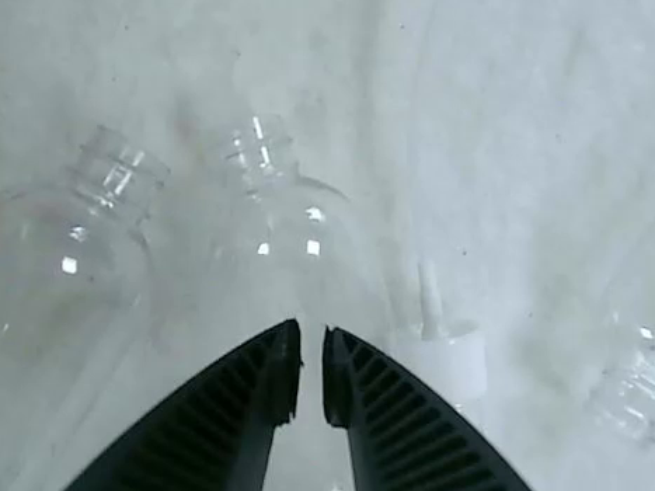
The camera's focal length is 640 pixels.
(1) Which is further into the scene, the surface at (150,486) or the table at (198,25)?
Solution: I think the table at (198,25).
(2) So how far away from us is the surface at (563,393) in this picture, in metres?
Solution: 0.180 m or so.
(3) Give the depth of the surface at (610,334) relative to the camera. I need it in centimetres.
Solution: It's about 18.2 cm away.
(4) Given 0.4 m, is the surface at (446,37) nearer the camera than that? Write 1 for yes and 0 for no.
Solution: 1
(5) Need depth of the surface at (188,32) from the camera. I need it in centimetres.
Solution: Its depth is about 16.4 cm.
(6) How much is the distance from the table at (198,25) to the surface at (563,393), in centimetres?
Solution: I get 14.0 cm.
